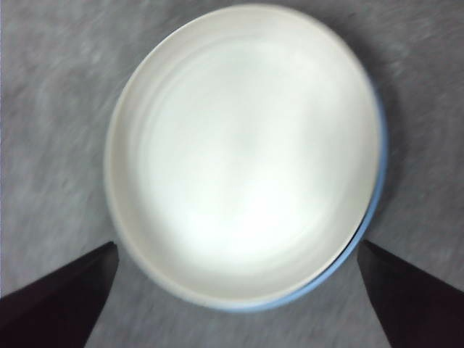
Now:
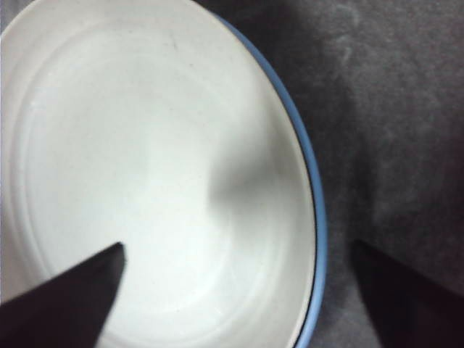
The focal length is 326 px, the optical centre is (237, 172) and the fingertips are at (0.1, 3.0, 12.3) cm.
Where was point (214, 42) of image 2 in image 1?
[325, 54]
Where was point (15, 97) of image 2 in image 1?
[160, 74]
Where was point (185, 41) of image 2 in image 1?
[301, 52]
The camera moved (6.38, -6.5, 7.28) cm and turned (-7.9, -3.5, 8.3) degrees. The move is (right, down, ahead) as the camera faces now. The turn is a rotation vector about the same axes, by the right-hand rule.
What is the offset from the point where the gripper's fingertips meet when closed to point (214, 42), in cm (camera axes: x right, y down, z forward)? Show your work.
In image 1: (325, 54)
Lens distortion: small
Without the rotation = (325, 54) rotated by (7.9, 3.5, -8.3) degrees = (330, -17)
Disparity in x = 330 − 214 = 116 px
Pixels from centre = 330 − 237 = 93 px
Depth = (focal length × move right − pixels from centre × move ahead) / disparity = (326 × 6.38 − 93 × 7.28) / 116 = (2079.88 − 677.04) / 116 = 1402.84 / 116 = 12.1 cm
Right of the camera = (x − centre x) × depth / focal length = (214 − 237) × 12.1 / 326 = -0.9 cm
Down from the camera = (y − centre y) × depth / focal length = (42 − 172) × 12.1 / 326 = -4.8 cm
Offset = (right, down, depth) − fingertips = (-0.9, -4.8, 12.1) − (0.1, 3.0, 12.3) = (-1.0, -7.8, -0.2) cm
Is that point where the fingertips would close? no
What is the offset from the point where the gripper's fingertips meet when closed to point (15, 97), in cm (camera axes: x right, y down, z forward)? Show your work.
In image 1: (160, 74)
Lens distortion: small
Without the rotation = (160, 74) rotated by (7.9, 3.5, -8.3) degrees = (160, 36)
Disparity in x = 160 − 15 = 145 px
Pixels from centre = 160 − 237 = -77 px
Depth = (focal length × move right − pixels from centre × move ahead) / disparity = (326 × 6.38 − (-77) × 7.28) / 145 = (2079.88 − (-560.56)) / 145 = 2640.44 / 145 = 18.2 cm
Right of the camera = (x − centre x) × depth / focal length = (15 − 237) × 18.2 / 326 = -12.4 cm
Down from the camera = (y − centre y) × depth / focal length = (97 − 172) × 18.2 / 326 = -4.2 cm
Offset = (right, down, depth) − fingertips = (-12.4, -4.2, 18.2) − (0.1, 3.0, 12.3) = (-12.5, -7.2, 5.9) cm
Is that point where the fingertips would close? no
